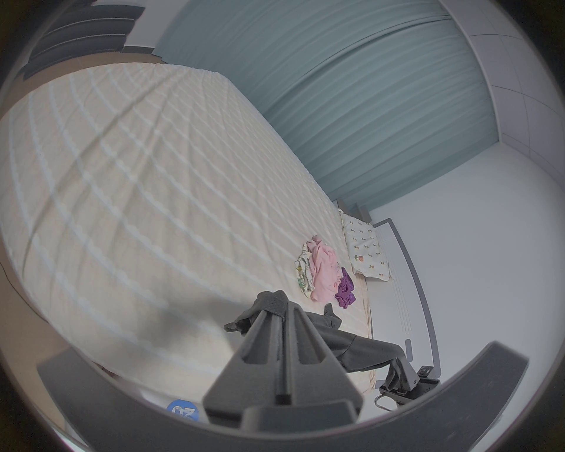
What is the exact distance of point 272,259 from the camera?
472 millimetres

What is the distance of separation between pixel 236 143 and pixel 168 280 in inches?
22.81

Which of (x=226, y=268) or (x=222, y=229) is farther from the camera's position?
(x=222, y=229)

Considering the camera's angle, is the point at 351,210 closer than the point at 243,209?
No

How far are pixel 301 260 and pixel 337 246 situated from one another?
0.541 metres

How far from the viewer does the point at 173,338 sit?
0.615ft

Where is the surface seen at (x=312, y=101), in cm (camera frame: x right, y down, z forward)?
(28.2, -113.0, 113.8)

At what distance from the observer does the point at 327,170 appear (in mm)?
1555

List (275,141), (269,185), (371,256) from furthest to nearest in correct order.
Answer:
(371,256)
(275,141)
(269,185)

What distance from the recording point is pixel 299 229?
2.262 ft

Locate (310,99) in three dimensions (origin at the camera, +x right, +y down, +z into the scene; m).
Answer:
(0.263, -1.147, 1.130)

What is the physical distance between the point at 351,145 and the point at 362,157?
0.177 meters

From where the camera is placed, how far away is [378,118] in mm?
1098

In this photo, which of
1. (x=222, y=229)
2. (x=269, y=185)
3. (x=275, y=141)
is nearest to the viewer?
(x=222, y=229)

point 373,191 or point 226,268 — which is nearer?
point 226,268

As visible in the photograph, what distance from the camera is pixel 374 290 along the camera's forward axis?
108.1 centimetres

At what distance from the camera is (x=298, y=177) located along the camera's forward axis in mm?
1012

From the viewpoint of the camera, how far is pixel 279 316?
76 mm

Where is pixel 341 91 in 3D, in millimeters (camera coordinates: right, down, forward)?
(529, -1198, 1025)

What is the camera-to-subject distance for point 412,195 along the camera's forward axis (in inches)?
55.85

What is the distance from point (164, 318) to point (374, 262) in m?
1.292

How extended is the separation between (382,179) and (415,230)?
675 millimetres

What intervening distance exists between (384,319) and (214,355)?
117.7cm
